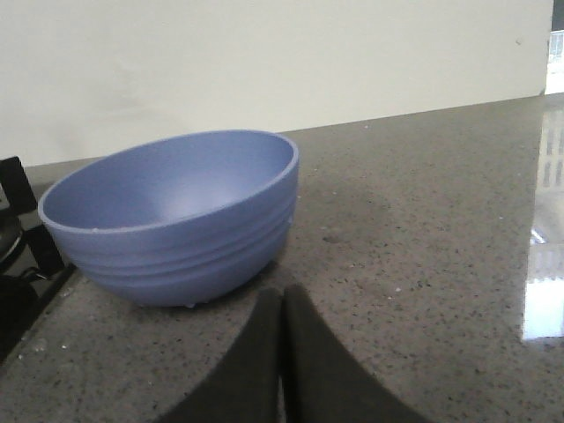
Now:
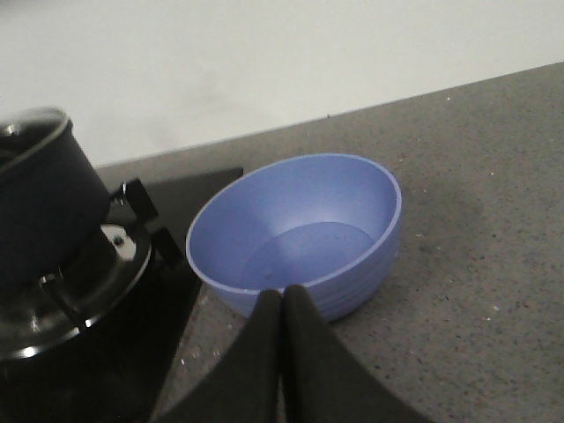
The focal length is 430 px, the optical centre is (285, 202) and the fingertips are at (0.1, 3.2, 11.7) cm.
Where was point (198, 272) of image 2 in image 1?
[48, 220]
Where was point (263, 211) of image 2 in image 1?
[151, 191]
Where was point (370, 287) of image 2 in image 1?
[252, 251]
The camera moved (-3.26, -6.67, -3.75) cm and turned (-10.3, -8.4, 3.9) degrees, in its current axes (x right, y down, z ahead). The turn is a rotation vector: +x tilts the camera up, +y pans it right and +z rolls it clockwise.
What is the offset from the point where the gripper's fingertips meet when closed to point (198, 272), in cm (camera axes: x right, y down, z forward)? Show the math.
In image 1: (48, 220)
Lens distortion: small
With the camera's turn undone = (48, 220) rotated by (10.3, 8.4, -3.9) degrees = (123, 157)
Parallax in y = 157 - 272 = -115 px
Pixels from centre = 157 - 202 = -45 px
Depth = (focal length · move down - pixels from centre · move ahead) / parallax = (430 · (-6.67) - (-45) · (-3.75)) / (-115) = (-2868.1 - 168.75) / (-115) = -3036.85 / (-115) = 26.4 cm
Right of the camera = (x - centre x) · depth / focal length = (198 - 285) · 26.4 / 430 = -5.3 cm
Down from the camera = (y - centre y) · depth / focal length = (272 - 202) · 26.4 / 430 = 4.3 cm
Offset = (right, down, depth) - fingertips = (-5.3, 4.3, 26.4) - (0.1, 3.2, 11.7) = (-5.4, 1.1, 14.7) cm
Would closing now pinch that exact spot? no
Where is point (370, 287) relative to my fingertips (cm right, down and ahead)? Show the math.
In image 1: (252, 251)
Lens distortion: small
With the camera's turn undone = (252, 251) rotated by (10.3, 8.4, -3.9) degrees = (316, 173)
Parallax in y = 173 - 287 = -114 px
Pixels from centre = 173 - 202 = -29 px
Depth = (focal length · move down - pixels from centre · move ahead) / parallax = (430 · (-6.67) - (-29) · (-3.75)) / (-114) = (-2868.1 - 108.75) / (-114) = -2976.85 / (-114) = 26.1 cm
Right of the camera = (x - centre x) · depth / focal length = (370 - 285) · 26.1 / 430 = 5.2 cm
Down from the camera = (y - centre y) · depth / focal length = (287 - 202) · 26.1 / 430 = 5.2 cm
Offset = (right, down, depth) - fingertips = (5.2, 5.2, 26.1) - (0.1, 3.2, 11.7) = (5.1, 2.0, 14.4) cm
Would closing now pinch that exact spot? no
